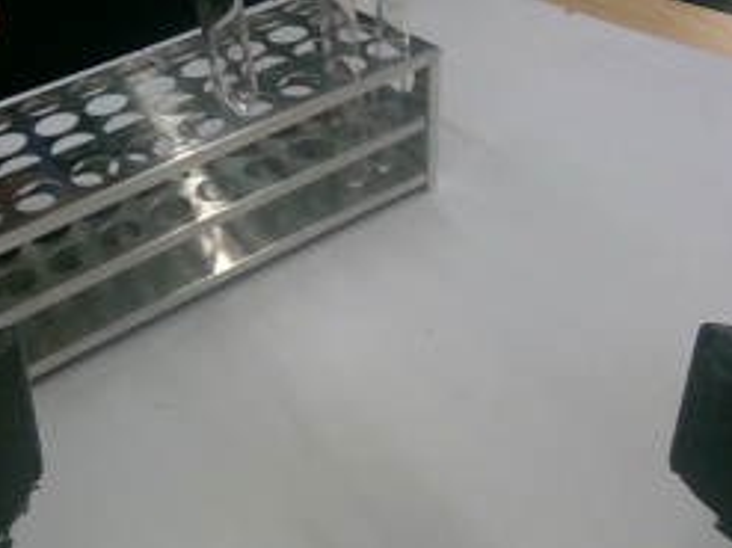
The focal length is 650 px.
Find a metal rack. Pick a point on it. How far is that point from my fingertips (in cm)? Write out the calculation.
Where the fingertips would meet: pixel (358, 389), depth ≈ 11.2 cm
Metal rack: pixel (66, 211), depth ≈ 23.5 cm
Forward = object depth − fingertip depth = 23.5 − 11.2 = 12.3 cm
Right of the fingertips ≈ -9.7 cm
Down from the fingertips ≈ -5.8 cm
Distance = √(forward² + right² + down²) = √(12.3² + (-9.7)² + (-5.8)²) = 16.7 cm
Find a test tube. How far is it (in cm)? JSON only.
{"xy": [226, 57], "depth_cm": 27.0}
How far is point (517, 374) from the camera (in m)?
0.247
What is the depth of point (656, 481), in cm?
21.1
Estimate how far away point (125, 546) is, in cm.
22.0
